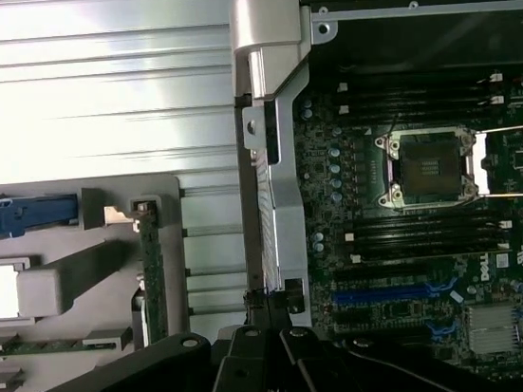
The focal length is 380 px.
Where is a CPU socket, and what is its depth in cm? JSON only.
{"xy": [429, 160], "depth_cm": 35.3}
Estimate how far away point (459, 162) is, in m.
0.35
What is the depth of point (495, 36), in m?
0.28
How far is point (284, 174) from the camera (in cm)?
21.9
